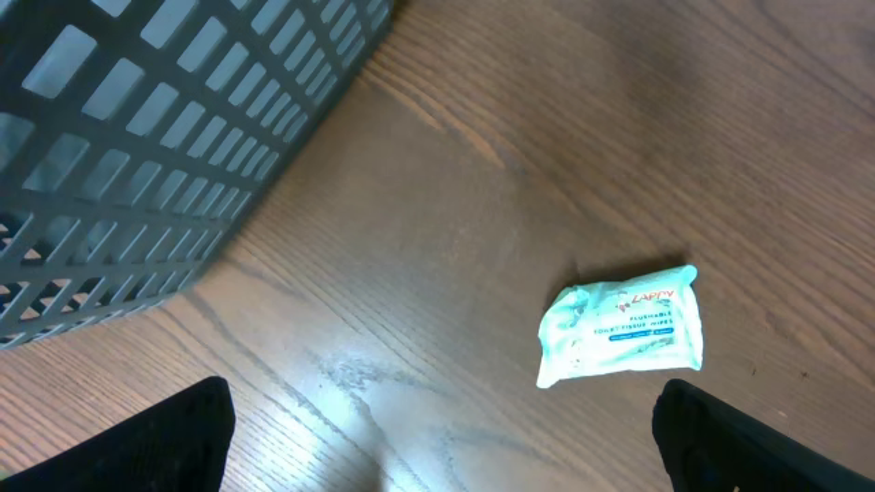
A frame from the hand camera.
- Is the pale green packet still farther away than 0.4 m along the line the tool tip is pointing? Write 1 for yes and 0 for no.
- 0
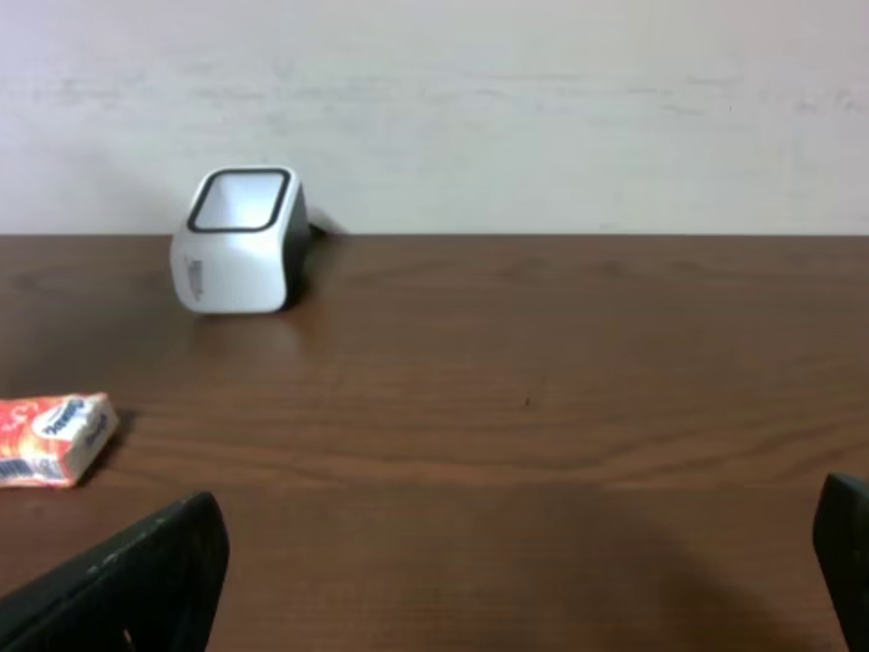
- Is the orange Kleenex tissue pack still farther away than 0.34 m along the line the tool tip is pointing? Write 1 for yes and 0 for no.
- 0
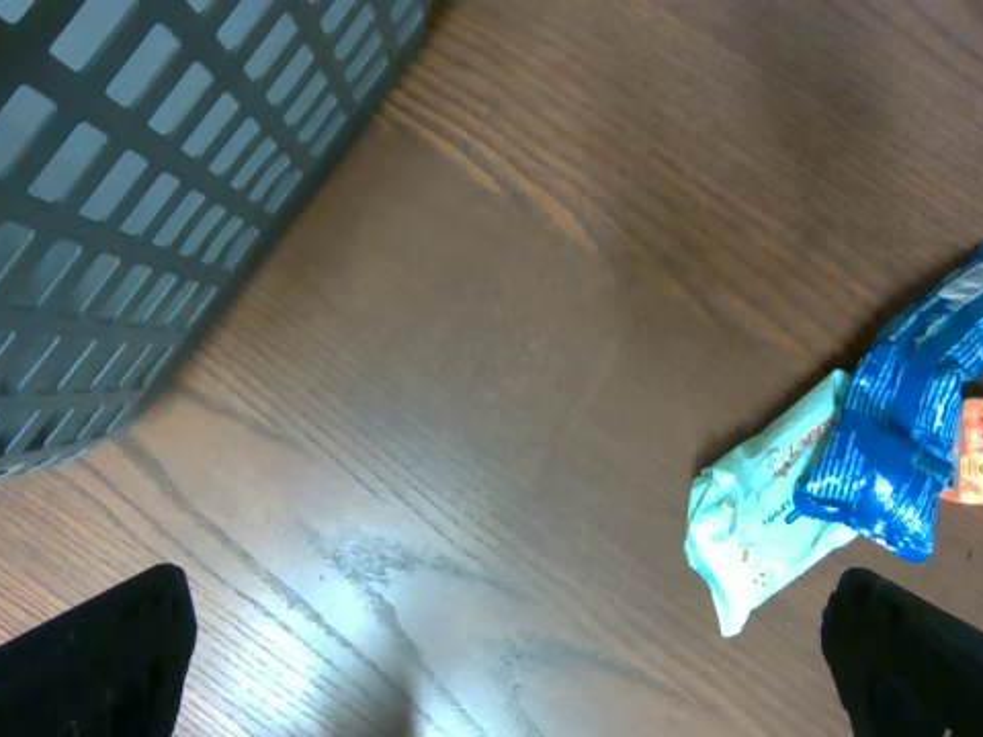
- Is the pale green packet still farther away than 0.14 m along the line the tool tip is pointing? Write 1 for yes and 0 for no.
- 1
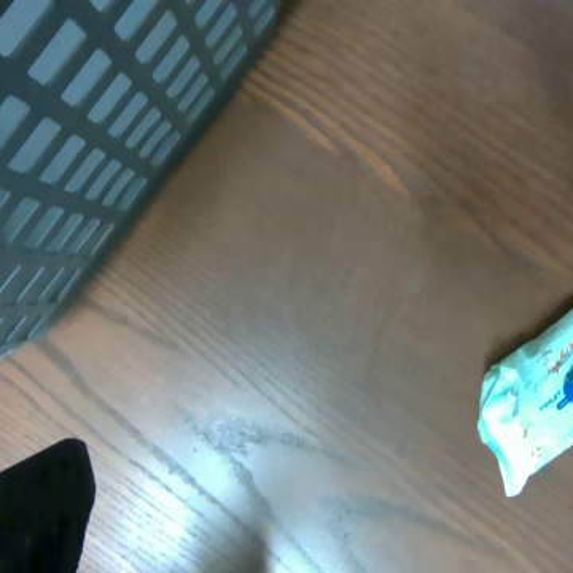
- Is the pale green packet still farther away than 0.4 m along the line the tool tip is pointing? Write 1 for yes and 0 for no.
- 0
